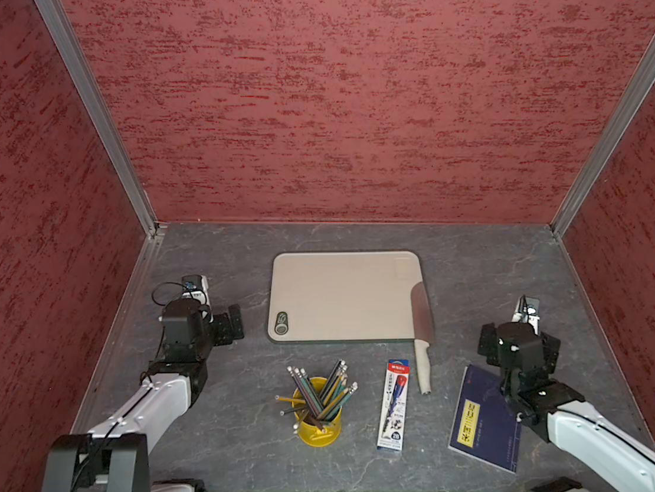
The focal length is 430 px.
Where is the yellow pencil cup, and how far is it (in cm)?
(310, 432), 76.9 cm
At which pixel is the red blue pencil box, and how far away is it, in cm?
(395, 388), 90.7 cm
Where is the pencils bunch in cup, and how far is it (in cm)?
(318, 410), 81.6 cm
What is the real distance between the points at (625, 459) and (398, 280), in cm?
66.1
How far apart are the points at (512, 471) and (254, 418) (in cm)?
51.7
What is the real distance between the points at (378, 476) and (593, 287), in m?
0.76
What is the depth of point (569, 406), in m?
0.60
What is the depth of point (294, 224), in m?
1.24
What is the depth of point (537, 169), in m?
1.13
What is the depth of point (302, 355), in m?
0.97
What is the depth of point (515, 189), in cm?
117.3
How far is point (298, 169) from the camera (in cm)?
112.4
